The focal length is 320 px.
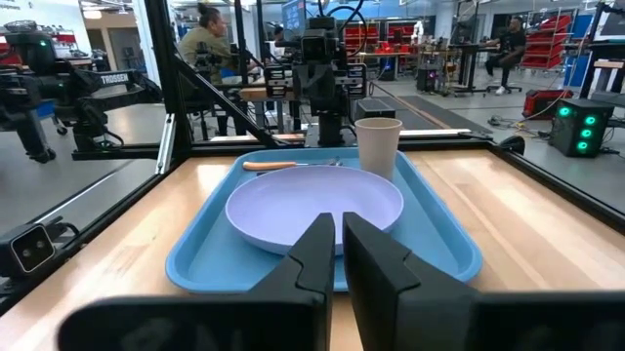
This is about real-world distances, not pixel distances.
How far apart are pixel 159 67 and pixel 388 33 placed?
15.149 feet

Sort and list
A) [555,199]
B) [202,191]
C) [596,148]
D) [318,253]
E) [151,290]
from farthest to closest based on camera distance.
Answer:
1. [596,148]
2. [202,191]
3. [555,199]
4. [151,290]
5. [318,253]

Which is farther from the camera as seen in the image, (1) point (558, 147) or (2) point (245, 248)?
(1) point (558, 147)

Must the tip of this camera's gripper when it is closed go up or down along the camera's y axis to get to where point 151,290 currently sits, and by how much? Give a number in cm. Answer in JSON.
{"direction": "down", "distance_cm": 10.8}

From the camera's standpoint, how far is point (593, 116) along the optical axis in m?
2.441

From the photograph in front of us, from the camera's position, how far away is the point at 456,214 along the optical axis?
1.496 feet

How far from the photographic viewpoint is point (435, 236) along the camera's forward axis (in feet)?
1.322

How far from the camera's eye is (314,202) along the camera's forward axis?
510 millimetres

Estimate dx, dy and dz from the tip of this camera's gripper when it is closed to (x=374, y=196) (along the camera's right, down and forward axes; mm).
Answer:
(88, 18, 384)

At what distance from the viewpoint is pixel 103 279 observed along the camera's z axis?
0.356m

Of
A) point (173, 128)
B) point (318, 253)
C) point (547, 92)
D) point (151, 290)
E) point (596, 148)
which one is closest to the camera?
point (318, 253)

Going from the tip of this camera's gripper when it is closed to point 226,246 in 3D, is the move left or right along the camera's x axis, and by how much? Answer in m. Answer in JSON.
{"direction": "left", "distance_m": 0.119}

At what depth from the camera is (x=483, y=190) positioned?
0.520m

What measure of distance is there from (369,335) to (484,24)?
5.567 m

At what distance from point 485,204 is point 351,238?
460 millimetres

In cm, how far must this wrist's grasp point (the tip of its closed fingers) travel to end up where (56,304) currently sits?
36.0

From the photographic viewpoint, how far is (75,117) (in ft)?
2.362

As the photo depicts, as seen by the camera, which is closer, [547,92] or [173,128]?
[173,128]

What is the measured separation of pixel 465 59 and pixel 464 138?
4488mm

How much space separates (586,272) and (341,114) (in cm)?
50.0

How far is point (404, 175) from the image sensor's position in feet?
1.852

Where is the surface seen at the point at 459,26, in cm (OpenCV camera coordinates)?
(210.2, -207.2, 445.2)

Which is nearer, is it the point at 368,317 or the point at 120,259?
the point at 368,317

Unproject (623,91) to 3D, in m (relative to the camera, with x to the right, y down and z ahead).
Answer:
(2.673, -0.698, 2.687)

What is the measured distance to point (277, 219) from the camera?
1.518 feet

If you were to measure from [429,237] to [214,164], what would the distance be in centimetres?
50.0

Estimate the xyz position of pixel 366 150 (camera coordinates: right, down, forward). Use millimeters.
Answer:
(95, -38, 542)
